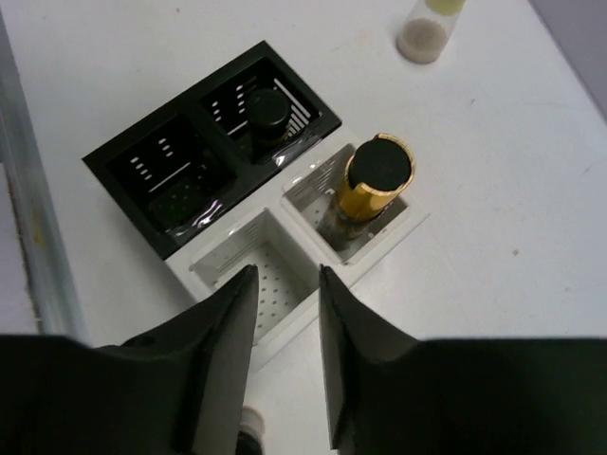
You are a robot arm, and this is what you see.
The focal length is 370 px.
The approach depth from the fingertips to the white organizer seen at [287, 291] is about eleven centimetres.
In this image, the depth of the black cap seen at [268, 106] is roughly thirty-two centimetres.
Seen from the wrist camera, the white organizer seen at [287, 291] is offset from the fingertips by one centimetre left.
